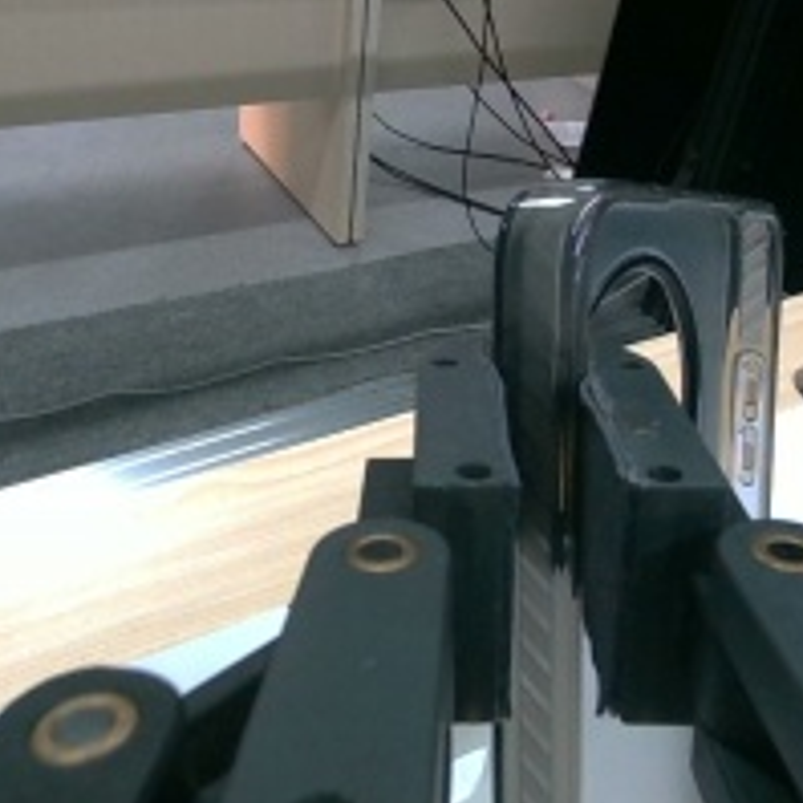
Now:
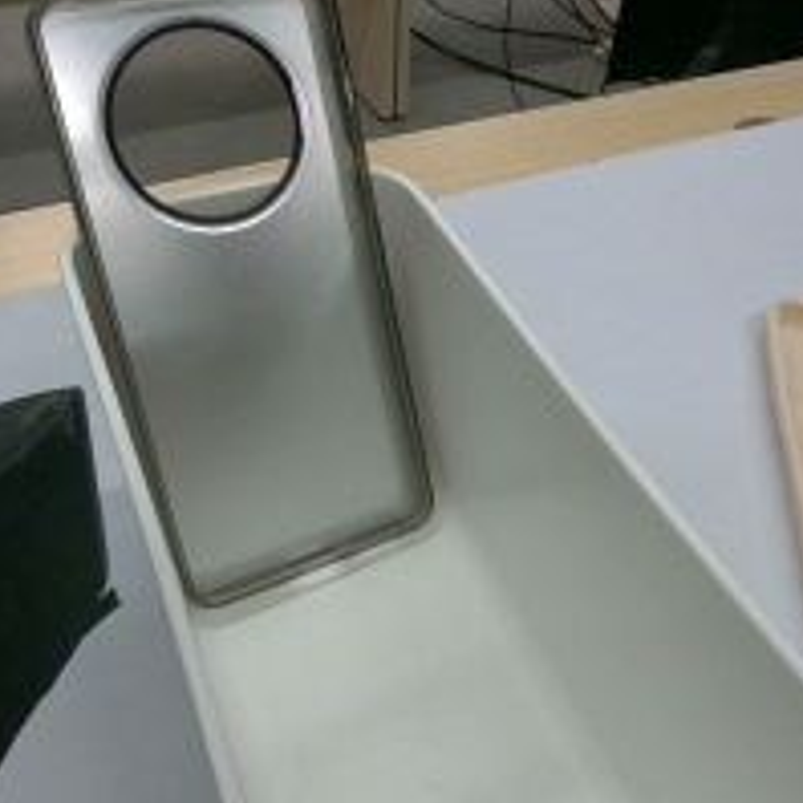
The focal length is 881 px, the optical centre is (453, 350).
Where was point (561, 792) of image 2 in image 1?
out of view
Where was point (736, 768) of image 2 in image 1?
out of view
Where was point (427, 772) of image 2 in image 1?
out of view
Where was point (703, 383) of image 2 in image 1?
out of view
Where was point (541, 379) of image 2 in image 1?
out of view
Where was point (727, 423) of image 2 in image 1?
out of view
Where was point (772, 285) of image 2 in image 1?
out of view
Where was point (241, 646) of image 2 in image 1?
out of view
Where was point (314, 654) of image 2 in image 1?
out of view
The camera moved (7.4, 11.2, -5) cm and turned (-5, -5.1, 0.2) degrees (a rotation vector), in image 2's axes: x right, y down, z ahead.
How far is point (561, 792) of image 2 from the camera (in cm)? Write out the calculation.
Same point in image 1: out of view, so can't triangulate
Estimated depth ≈ 21.8 cm
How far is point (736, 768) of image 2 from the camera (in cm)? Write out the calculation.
Same point in image 1: out of view, so can't triangulate
Estimated depth ≈ 17.3 cm
